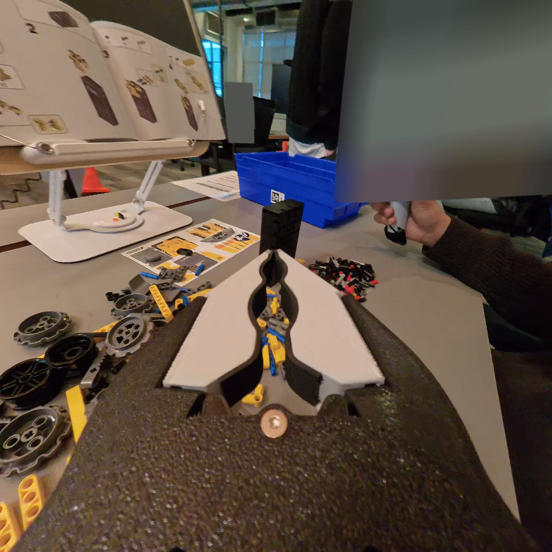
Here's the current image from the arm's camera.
In this photo, does the spot at pixel column 149, row 200 lie less than 34 centimeters from the point the shot was taken from? Return a boolean.
false
Does the gap between the lens and the grey table at column 418, row 313 exceed 20 centimeters? Return a boolean.
true
The white stand at column 104, row 233 is how far from the grey table at column 418, row 313? Round it.
49 centimeters
